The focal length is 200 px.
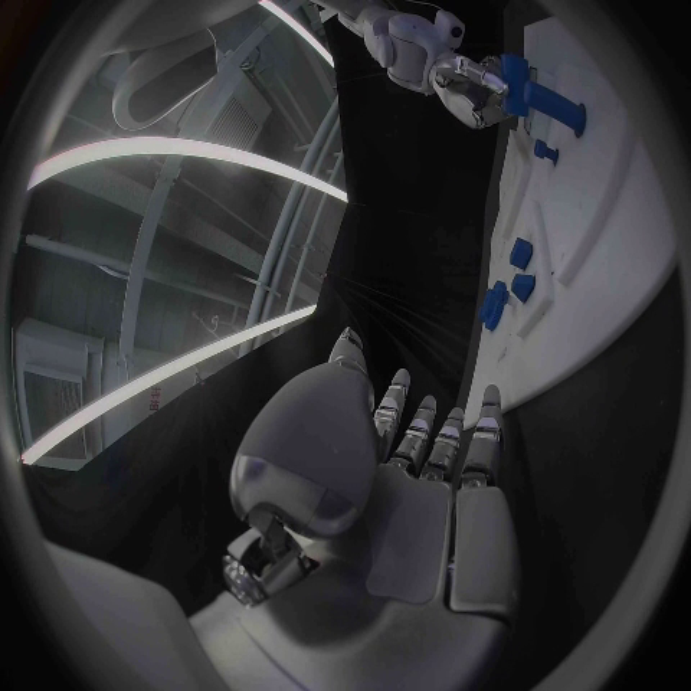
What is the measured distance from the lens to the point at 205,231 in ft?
5.243

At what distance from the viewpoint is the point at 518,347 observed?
107 mm
